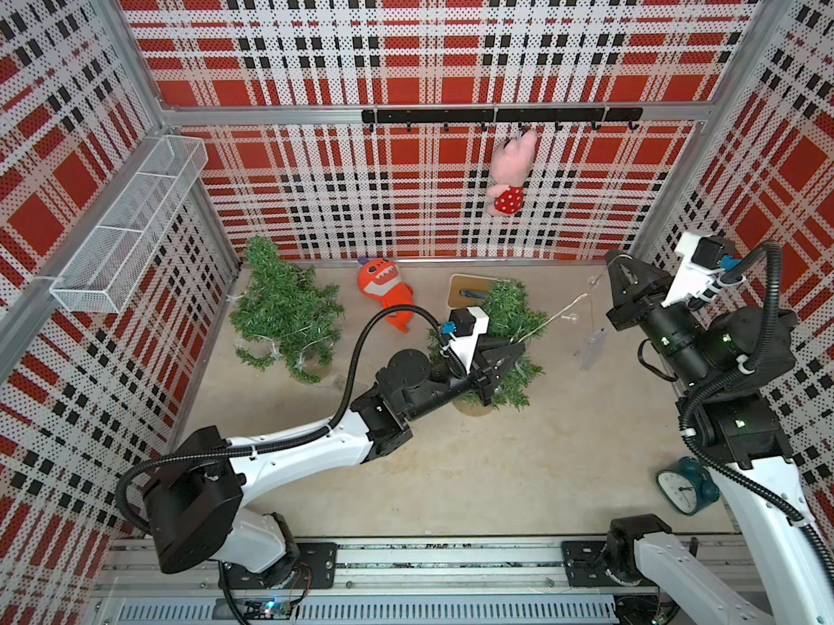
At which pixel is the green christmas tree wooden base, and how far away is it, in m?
(279, 292), 0.768 m
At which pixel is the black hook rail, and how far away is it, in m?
(594, 114), 0.900 m
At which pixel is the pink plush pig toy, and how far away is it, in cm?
(512, 163), 92.5 cm
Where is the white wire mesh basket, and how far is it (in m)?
(168, 177), 0.791 m
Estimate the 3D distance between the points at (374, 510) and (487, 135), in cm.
84.5
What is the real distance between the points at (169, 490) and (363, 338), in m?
0.298
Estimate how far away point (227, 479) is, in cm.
42.7
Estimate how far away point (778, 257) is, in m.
0.358
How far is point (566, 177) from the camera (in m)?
1.073
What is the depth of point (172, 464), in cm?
45.1
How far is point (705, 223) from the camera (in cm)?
98.0
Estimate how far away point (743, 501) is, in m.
0.432
